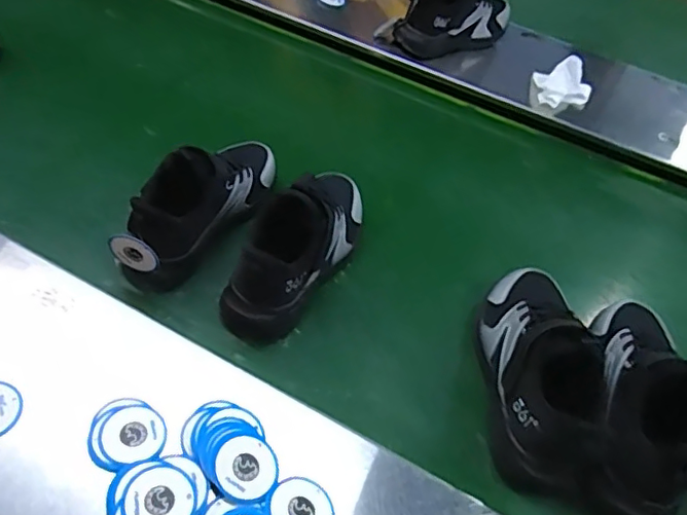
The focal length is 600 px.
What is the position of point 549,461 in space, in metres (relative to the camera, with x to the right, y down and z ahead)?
(0.162, 0.161, 0.487)

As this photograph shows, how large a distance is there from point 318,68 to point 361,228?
357mm

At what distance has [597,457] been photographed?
1.573ft

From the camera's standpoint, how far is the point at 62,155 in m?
0.684

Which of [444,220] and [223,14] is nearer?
[444,220]

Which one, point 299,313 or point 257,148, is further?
point 257,148

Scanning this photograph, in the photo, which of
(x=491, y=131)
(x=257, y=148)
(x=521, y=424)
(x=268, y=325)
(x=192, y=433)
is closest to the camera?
(x=192, y=433)

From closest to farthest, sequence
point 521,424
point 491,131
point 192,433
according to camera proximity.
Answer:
point 192,433 < point 521,424 < point 491,131

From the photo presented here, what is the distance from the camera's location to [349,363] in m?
0.548

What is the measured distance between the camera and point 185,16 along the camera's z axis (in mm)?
921

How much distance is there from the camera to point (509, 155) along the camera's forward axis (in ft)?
2.737

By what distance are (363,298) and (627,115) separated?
55.1 cm

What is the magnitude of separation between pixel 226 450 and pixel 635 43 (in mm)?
2463

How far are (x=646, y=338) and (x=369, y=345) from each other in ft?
0.780

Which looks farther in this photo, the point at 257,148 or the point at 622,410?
the point at 257,148

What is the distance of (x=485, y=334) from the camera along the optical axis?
568 millimetres

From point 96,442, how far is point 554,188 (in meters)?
0.626

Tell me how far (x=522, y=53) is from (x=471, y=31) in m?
0.139

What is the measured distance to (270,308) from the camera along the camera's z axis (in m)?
0.529

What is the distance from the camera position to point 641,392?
48.1 centimetres

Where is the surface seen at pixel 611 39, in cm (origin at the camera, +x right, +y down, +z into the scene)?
(101.2, -82.8, 235.2)

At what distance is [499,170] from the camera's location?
0.810 m

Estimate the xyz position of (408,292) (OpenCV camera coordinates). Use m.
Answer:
(0.066, 0.036, 0.618)
